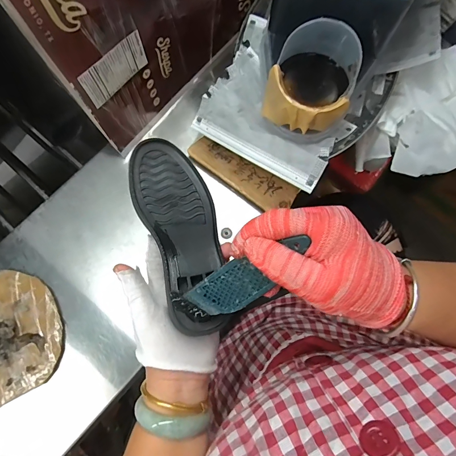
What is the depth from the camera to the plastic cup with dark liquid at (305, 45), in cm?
34.7
